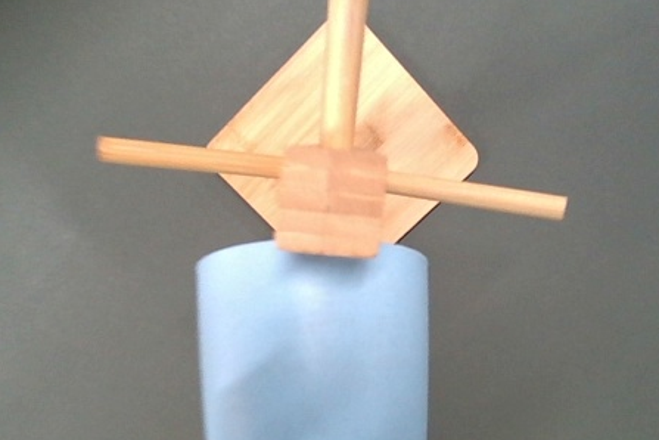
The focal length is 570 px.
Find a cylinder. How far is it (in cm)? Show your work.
Location: (313, 341)
Endpoints: (205, 436), (425, 432)
Size in the image = sqrt((425 - 205)^2 + (436 - 432)^2) = 220 px
True size ≈ 6.3 cm
Depth = focal length * true size / size in the image = 570 * 6.3 / 220 = 16.3 cm
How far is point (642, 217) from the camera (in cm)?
46.9
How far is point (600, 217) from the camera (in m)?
0.470
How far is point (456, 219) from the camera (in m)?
0.471
